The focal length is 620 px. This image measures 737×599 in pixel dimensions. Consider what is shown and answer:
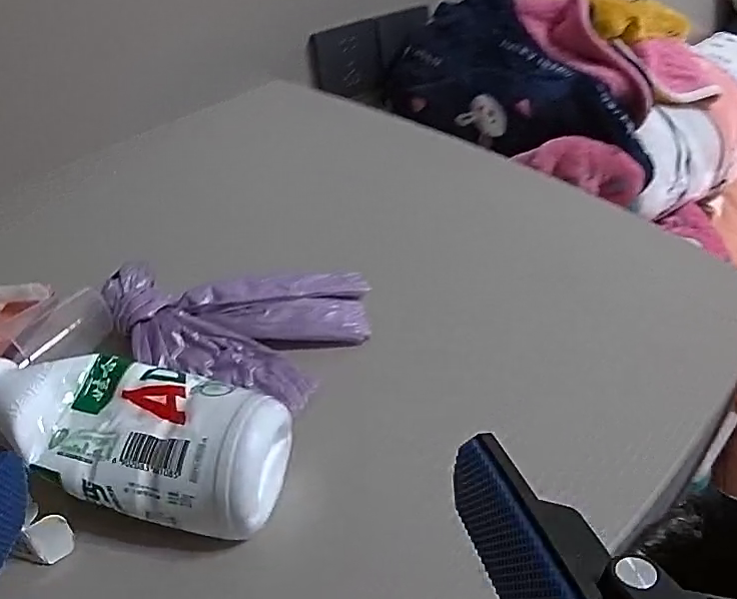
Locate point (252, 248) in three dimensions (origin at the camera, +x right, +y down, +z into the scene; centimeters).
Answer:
(-6.8, -3.0, 36.0)

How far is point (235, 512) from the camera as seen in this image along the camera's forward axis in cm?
19.1

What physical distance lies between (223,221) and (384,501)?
227 millimetres

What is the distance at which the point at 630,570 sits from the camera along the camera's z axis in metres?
0.08

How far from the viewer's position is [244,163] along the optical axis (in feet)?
1.48

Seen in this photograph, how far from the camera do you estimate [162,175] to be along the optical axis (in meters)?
0.45

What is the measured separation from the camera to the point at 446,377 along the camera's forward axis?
0.27 meters

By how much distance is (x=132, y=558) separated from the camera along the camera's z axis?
0.665 ft

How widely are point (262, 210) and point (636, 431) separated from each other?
0.26 metres

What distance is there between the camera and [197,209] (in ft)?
1.32

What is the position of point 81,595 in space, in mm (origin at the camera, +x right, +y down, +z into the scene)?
(-99, 110, 189)

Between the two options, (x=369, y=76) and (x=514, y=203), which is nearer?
(x=514, y=203)

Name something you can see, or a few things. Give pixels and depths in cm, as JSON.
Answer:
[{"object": "purple bag", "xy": [238, 317], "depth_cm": 28.9}, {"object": "white bottle", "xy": [154, 447], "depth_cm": 20.1}]

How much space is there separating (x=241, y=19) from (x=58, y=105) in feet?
0.64

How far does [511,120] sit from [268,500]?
1.502 ft

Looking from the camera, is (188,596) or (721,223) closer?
(188,596)

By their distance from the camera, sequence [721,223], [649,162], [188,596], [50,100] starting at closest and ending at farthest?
[188,596] < [50,100] < [649,162] < [721,223]

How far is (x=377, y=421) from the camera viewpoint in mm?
255
